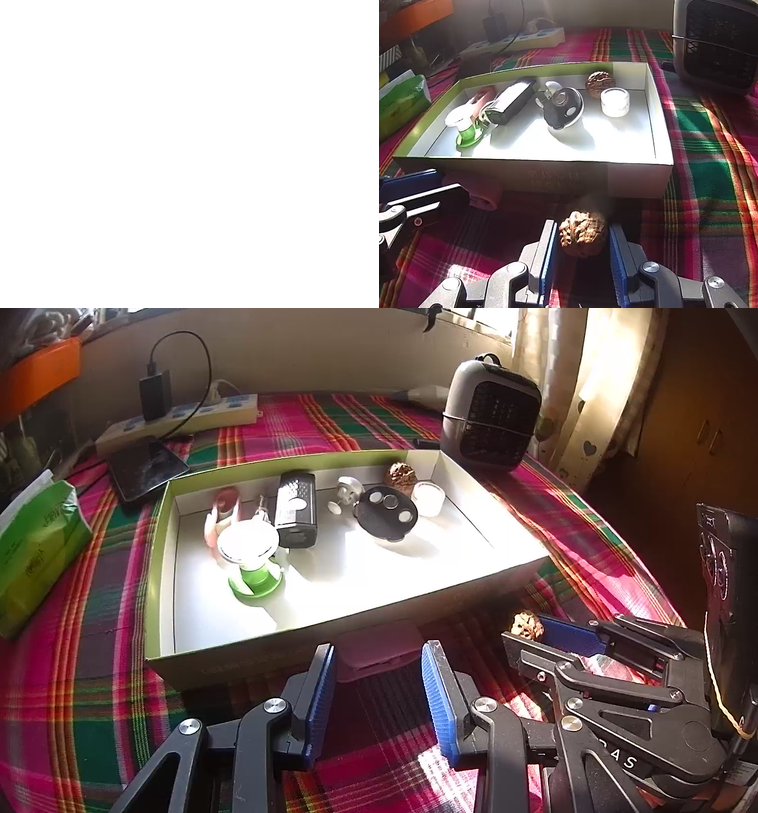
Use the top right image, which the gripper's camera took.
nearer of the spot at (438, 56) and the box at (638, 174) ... The box at (638, 174)
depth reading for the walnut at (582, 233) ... 10.4 cm
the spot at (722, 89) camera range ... 21.2 cm
